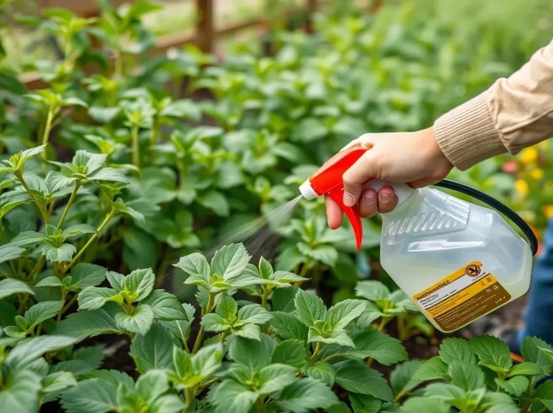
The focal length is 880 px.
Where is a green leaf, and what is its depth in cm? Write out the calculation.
Pixel: (35, 349)
Endpoints: (4, 362), (71, 337)
Apparent size = √((71 - 4)² + (362 - 337)²) = 72 px
Physical size ≈ 6.8 cm
Distance = focal length × physical size / apparent size = 880 × 6.8 / 72 = 83.1 cm
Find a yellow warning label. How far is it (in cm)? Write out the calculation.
Pixel: (463, 296)
Endpoints: (424, 310), (500, 284)
Apparent size = √((500 - 424)² + (310 - 284)²) = 80 px
Physical size ≈ 9.3 cm
Distance = focal length × physical size / apparent size = 880 × 9.3 / 80 = 102.3 cm
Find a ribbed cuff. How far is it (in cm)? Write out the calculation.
Pixel: (468, 134)
Endpoints: (466, 168), (471, 98)
Apparent size = √((471 - 466)² + (168 - 98)²) = 70 px
Physical size ≈ 8.0 cm
Distance = focal length × physical size / apparent size = 880 × 8.0 / 70 = 100.6 cm
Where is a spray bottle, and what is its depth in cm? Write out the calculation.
Pixel: (440, 245)
Endpoints: (316, 171), (524, 293)
Apparent size = √((524 - 316)² + (293 - 171)²) = 241 px
Physical size ≈ 27.9 cm
Distance = focal length × physical size / apparent size = 880 × 27.9 / 241 = 101.9 cm
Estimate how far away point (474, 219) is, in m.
1.028
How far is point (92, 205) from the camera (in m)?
1.199
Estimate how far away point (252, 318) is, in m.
0.901
